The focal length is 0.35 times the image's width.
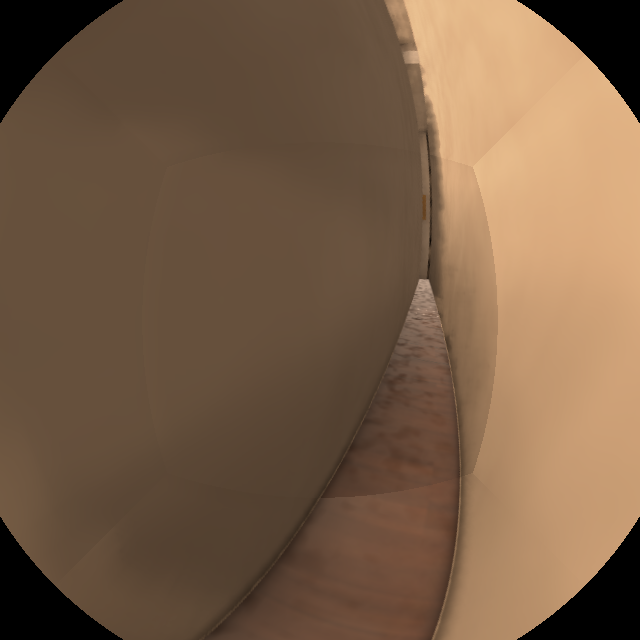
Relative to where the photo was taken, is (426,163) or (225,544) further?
(426,163)

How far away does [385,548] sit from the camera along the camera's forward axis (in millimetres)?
160

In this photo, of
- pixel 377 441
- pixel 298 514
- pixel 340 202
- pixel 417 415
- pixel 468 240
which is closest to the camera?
pixel 340 202

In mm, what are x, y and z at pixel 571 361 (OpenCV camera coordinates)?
(185, 31, 89)

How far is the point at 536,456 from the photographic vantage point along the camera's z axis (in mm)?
98

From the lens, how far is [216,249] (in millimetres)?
72

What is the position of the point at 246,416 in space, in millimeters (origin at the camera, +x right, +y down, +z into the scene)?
(-36, 47, 99)

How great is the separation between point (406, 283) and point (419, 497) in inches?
31.74

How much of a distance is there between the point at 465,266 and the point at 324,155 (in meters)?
0.624

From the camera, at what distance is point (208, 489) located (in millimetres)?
75

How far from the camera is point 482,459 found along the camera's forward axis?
7.93 inches

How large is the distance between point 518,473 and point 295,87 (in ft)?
1.101

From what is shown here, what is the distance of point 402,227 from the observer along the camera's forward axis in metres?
0.573

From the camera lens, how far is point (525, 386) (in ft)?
0.512

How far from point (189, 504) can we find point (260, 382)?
0.072 meters

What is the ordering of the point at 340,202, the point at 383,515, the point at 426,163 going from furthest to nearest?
1. the point at 426,163
2. the point at 383,515
3. the point at 340,202

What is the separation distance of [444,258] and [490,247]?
1.053 meters

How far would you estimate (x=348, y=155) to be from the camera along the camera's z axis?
164 millimetres

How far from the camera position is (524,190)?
0.161 m

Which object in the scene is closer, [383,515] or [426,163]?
[383,515]

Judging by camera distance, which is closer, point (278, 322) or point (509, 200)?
point (278, 322)

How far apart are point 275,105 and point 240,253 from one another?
0.081 meters

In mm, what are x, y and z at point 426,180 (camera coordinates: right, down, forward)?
(2123, -2781, 3569)
